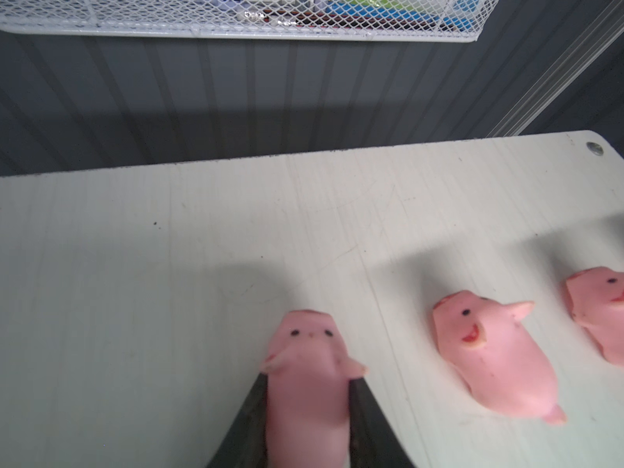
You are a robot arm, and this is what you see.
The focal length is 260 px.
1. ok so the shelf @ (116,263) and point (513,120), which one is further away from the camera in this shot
I think point (513,120).
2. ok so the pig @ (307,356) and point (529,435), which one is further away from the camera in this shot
I think point (529,435).
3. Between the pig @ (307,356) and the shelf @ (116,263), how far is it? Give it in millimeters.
Around 92 millimeters, point to point.
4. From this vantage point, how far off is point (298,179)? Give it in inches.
Approximately 5.8 inches.
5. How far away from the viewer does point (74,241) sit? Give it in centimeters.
Maybe 11.3 centimeters.
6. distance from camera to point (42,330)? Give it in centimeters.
It's 9.7 centimeters away.
